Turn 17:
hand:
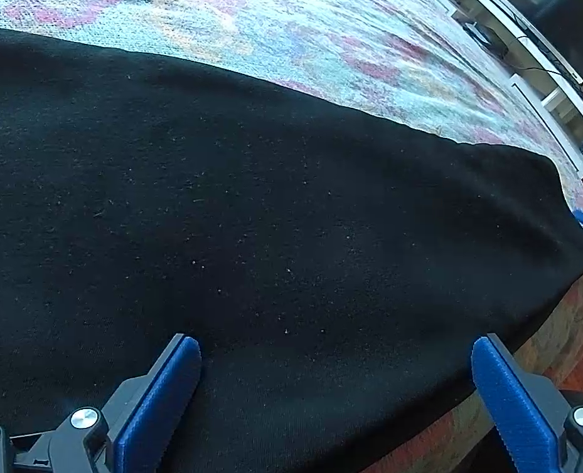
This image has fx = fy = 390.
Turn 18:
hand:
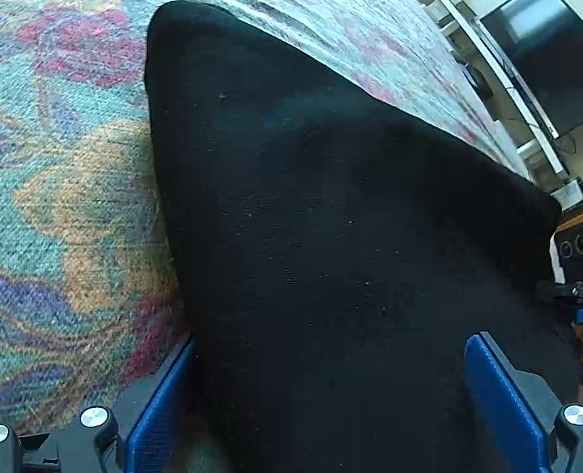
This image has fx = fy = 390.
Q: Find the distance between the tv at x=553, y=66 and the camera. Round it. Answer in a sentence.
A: In this image, the depth of the tv at x=553, y=66 is roughly 139 cm.
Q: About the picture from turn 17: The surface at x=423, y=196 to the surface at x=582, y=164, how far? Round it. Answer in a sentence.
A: In the real scene, the surface at x=423, y=196 and the surface at x=582, y=164 are separated by 134 cm, point to point.
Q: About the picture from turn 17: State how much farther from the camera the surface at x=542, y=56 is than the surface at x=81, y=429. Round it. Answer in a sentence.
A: The surface at x=542, y=56 sits deeper in the scene than the surface at x=81, y=429, by 112 cm.
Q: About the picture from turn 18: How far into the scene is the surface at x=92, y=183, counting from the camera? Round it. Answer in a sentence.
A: The depth of the surface at x=92, y=183 is 11 cm.
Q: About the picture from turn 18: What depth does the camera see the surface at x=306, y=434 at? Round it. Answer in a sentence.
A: From the lens, the surface at x=306, y=434 is about 9 cm away.
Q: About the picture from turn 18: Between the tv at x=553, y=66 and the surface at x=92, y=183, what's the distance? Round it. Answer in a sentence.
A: The tv at x=553, y=66 and the surface at x=92, y=183 sit about 200 cm from each other.
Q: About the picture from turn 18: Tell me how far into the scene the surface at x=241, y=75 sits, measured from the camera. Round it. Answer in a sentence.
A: Relative to the camera, the surface at x=241, y=75 sits at a depth of 11 cm.
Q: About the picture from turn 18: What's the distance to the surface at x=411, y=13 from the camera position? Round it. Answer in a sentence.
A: The depth at the surface at x=411, y=13 is 79 cm.
